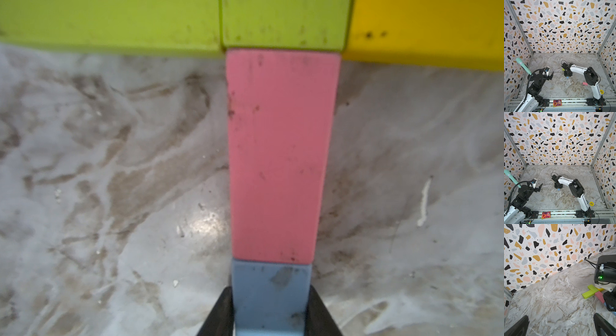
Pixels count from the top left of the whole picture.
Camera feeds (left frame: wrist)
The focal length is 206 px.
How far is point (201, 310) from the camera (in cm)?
10.2
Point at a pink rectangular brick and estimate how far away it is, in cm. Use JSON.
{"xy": [278, 158], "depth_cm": 5.9}
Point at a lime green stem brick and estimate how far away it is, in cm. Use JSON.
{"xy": [285, 25], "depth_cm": 4.8}
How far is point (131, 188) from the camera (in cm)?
8.1
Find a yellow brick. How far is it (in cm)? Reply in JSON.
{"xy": [456, 31], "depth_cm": 4.8}
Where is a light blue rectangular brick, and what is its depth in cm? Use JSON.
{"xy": [270, 319], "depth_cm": 8.1}
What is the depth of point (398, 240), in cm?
8.4
